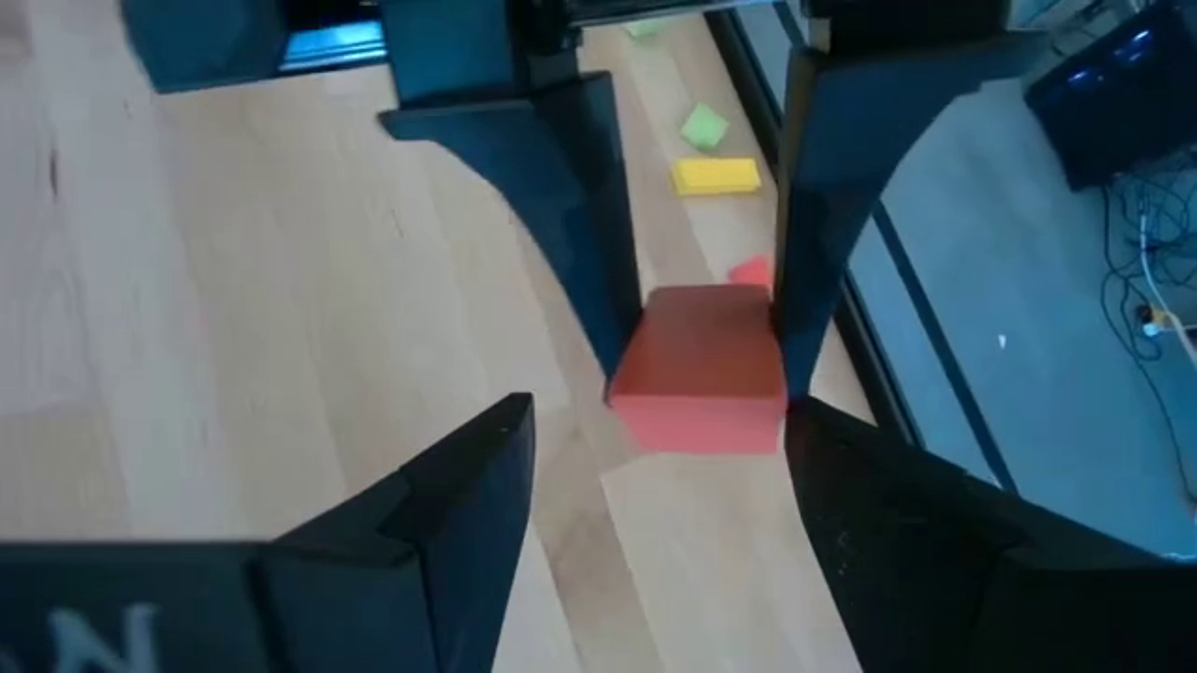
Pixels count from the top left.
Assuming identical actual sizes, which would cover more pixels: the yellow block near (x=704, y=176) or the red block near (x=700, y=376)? the red block
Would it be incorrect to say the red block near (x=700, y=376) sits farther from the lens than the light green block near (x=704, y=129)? yes
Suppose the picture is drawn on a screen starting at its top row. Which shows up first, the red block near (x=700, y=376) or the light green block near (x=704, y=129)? the light green block
